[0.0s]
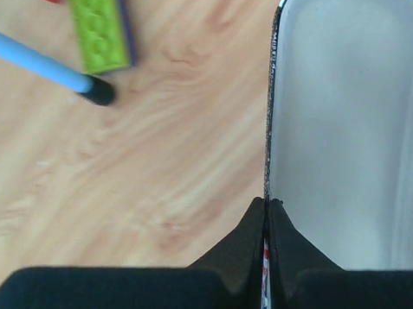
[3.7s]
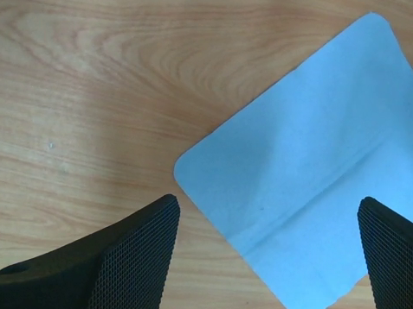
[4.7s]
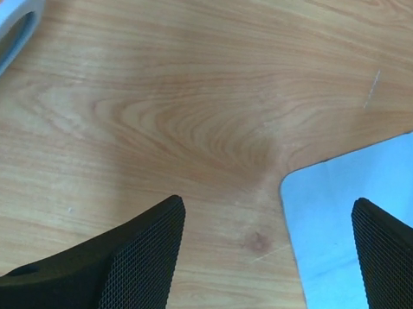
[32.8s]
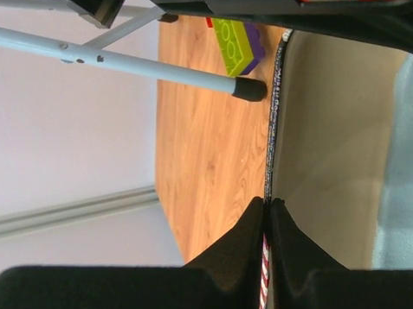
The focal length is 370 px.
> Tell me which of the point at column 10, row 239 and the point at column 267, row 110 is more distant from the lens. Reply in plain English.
The point at column 10, row 239, I'd say.
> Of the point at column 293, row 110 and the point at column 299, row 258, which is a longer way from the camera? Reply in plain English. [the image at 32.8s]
It's the point at column 293, row 110.
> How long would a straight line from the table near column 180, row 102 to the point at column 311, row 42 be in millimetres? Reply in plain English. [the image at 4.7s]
Somewhere around 72 millimetres.
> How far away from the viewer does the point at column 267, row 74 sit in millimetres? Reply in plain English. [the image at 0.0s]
Its depth is about 261 millimetres.
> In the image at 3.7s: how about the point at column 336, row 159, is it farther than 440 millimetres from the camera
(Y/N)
N
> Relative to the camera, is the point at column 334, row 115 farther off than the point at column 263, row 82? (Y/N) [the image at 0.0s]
N
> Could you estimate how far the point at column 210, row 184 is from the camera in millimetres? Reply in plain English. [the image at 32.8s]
I'd estimate 492 millimetres.
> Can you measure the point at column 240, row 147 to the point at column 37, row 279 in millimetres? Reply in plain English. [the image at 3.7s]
135 millimetres
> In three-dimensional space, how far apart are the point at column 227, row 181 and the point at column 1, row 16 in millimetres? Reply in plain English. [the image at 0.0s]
Around 241 millimetres, point to point.
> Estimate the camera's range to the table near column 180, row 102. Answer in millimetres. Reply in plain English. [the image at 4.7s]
It's 181 millimetres away.
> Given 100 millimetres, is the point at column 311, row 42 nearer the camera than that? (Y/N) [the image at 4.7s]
N
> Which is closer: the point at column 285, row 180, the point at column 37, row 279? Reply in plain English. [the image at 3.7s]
Going with the point at column 37, row 279.
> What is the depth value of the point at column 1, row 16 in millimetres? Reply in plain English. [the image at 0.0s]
346 millimetres, roughly.
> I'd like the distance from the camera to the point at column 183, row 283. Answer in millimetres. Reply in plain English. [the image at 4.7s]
Close to 201 millimetres.
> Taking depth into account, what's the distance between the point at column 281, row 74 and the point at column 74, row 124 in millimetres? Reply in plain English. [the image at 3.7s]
Looks like 101 millimetres.
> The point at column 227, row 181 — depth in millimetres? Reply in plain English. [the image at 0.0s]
Approximately 282 millimetres.
